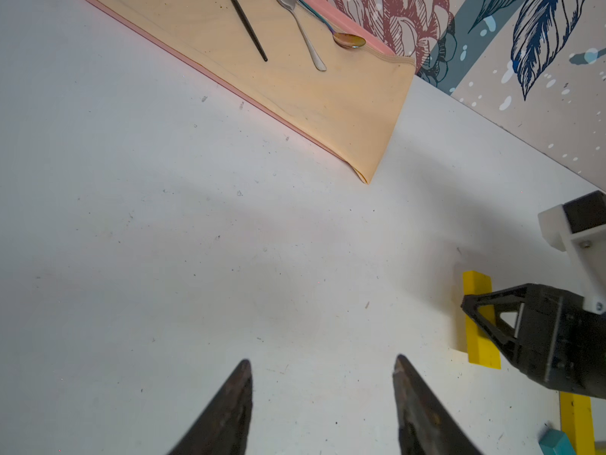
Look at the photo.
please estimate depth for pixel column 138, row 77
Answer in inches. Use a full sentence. Pixel column 138, row 77 is at a depth of 10.8 in.
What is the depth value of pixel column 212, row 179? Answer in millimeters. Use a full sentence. The camera is separated from pixel column 212, row 179 by 258 mm.
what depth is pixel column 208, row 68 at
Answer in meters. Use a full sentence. Measured from the camera, pixel column 208, row 68 is 0.290 m away.
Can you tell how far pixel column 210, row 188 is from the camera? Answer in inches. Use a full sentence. The depth of pixel column 210, row 188 is 10.0 in.
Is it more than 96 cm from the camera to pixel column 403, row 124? no
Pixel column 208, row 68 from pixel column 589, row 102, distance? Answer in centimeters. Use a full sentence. The estimated distance from pixel column 589, row 102 to pixel column 208, row 68 is 71.0 cm.
